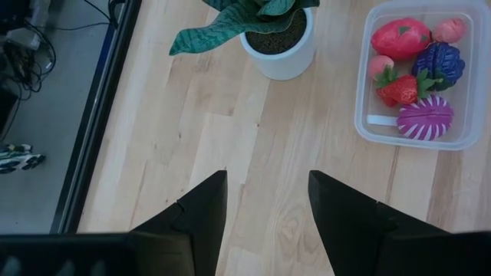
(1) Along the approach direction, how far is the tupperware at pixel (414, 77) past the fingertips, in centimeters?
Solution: 20.0 cm
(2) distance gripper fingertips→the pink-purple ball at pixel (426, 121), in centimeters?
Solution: 25.9 cm
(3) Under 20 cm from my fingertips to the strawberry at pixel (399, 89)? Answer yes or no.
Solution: no
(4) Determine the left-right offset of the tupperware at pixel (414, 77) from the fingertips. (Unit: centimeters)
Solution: right: 18.5 cm
